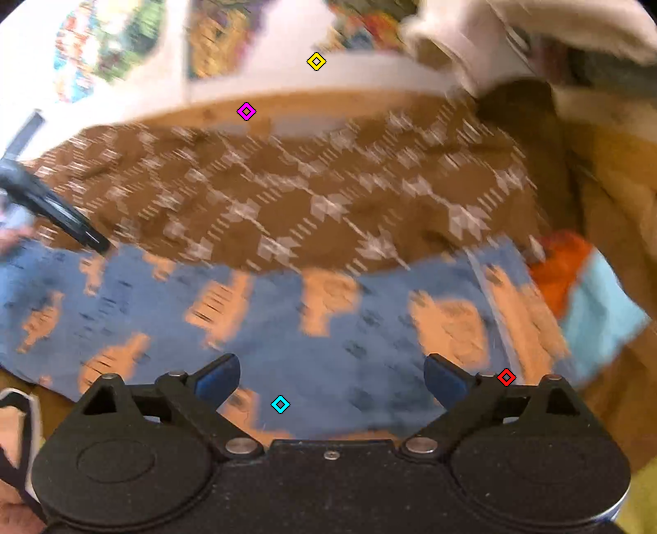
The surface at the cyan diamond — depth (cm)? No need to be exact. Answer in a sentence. In camera coordinates, the surface at the cyan diamond has a depth of 17 centimeters.
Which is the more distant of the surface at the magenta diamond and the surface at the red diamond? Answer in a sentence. Comparing the surface at the red diamond and the surface at the magenta diamond, the more distant object is the surface at the magenta diamond.
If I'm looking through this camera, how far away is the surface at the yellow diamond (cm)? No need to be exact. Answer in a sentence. The photo places the surface at the yellow diamond at a depth of 51 centimeters.
